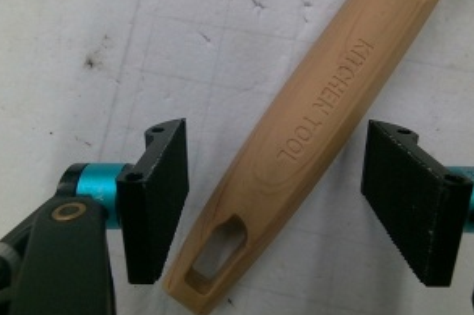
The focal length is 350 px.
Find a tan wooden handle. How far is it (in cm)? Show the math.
Position in the image: (298, 138)
Endpoints: (272, 103), (338, 149)
Apparent span = √((338 − 272)² + (149 − 103)²) = 80 px
Real span ≈ 2.2 cm
Distance from the camera = focal length × real span ÷ apparent span = 350 × 2.2 ÷ 80 = 9.6 cm
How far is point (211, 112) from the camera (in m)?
0.113
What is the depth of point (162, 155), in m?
0.075
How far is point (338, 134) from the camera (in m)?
0.096
